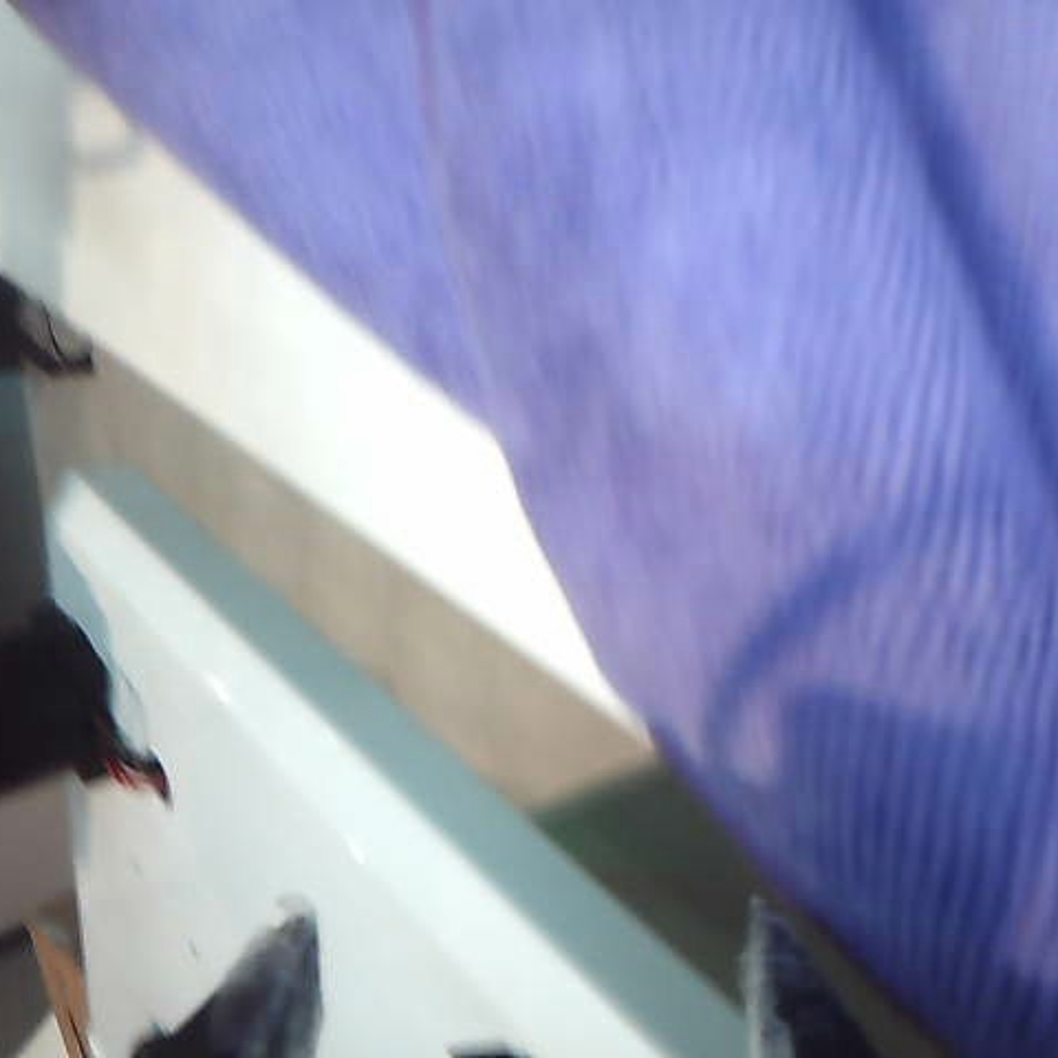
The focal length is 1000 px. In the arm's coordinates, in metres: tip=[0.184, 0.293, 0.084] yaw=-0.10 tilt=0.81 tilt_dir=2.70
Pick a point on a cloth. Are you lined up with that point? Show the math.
Cloth: at (979, 441)
Going straight down, the gripper lands at: (850, 732)
Gap right in the picture ≈ 0.015 m
Gap up in the picture ≈ 0.042 m
Picture right, in the arm's axes = (cos(yaw), sin(yaw)) = (cos(-0.10), sin(-0.10)) = (0.995, -0.100)
Picture up, in the arm's axes = (-sin(yaw), cos(yaw)) = (0.100, 0.995)
Move = gap right × picture right + gap up × picture up = 0.015 × (0.995, -0.100) + 0.042 × (0.100, 0.995) = (0.019, 0.040) m
Target = tip + move = (0.184, 0.293) + (0.019, 0.040) = (0.203, 0.333) m
Distance to move = √(0.019² + 0.040²) = 0.044 m
Lined up (within 0.02 m)? 0.044 ≥ 0.02, so no
